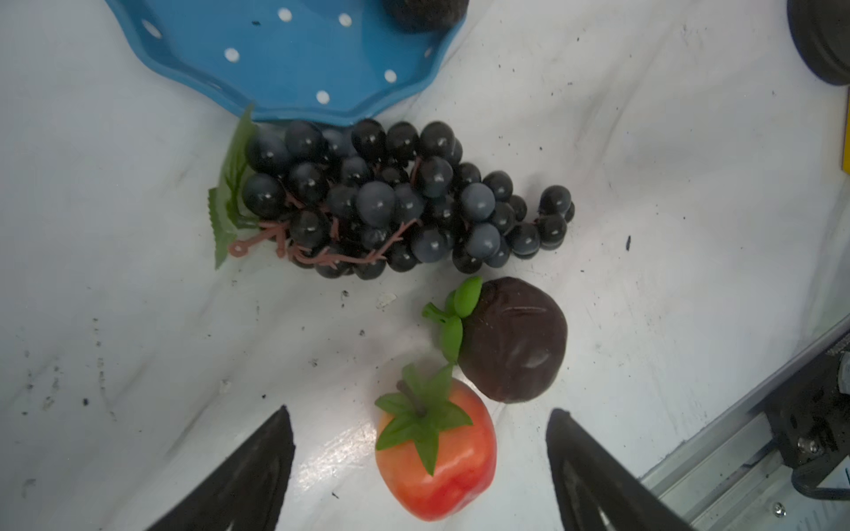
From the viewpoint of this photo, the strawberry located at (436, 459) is 12.7 cm away.
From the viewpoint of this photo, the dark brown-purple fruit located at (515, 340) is 13.6 cm away.
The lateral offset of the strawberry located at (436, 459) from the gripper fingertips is 0.7 cm to the right.
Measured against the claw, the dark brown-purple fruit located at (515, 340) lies right.
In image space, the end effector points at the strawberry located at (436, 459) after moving down.
